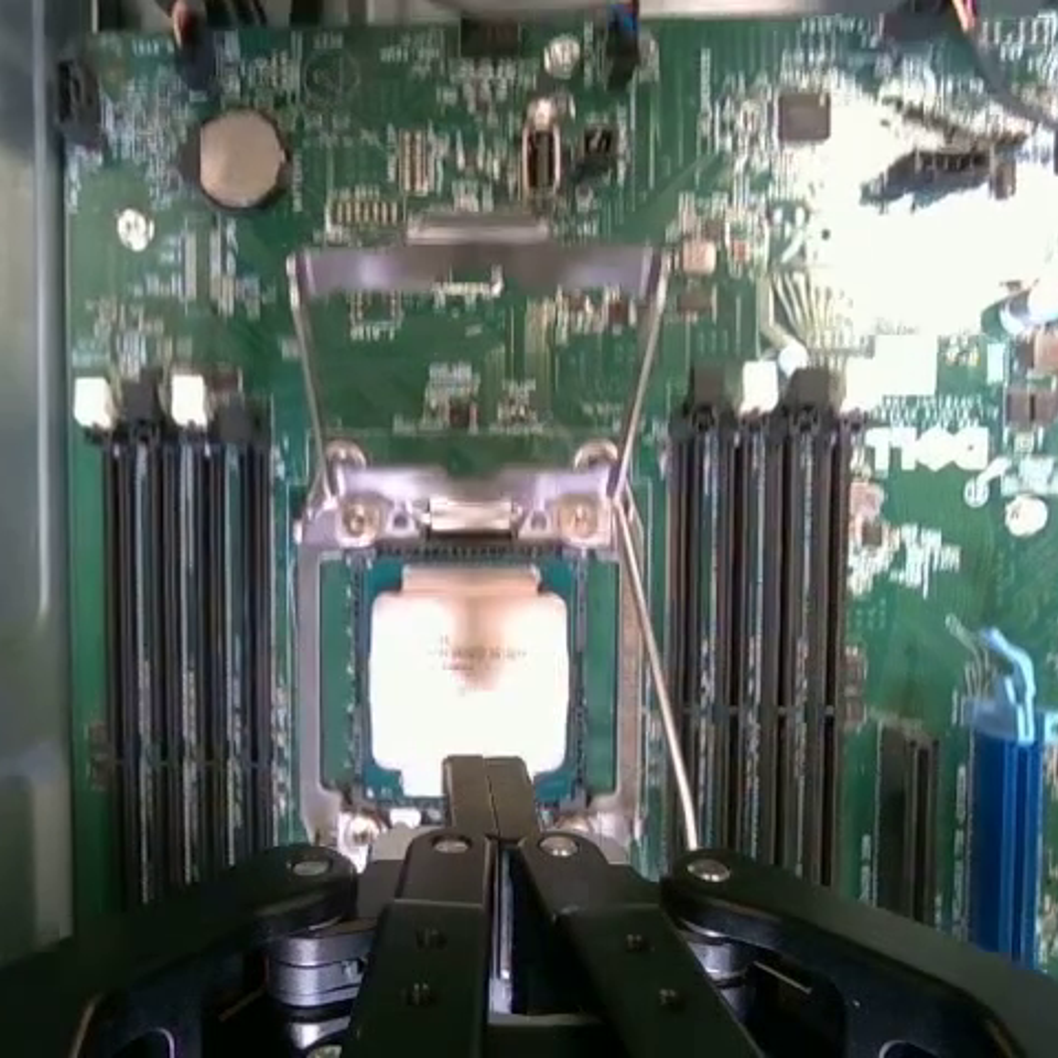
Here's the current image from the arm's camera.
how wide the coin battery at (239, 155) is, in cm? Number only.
2.0
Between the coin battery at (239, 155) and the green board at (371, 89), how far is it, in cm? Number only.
3.2
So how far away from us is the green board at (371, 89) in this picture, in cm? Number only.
18.8
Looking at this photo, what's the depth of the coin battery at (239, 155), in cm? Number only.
18.6
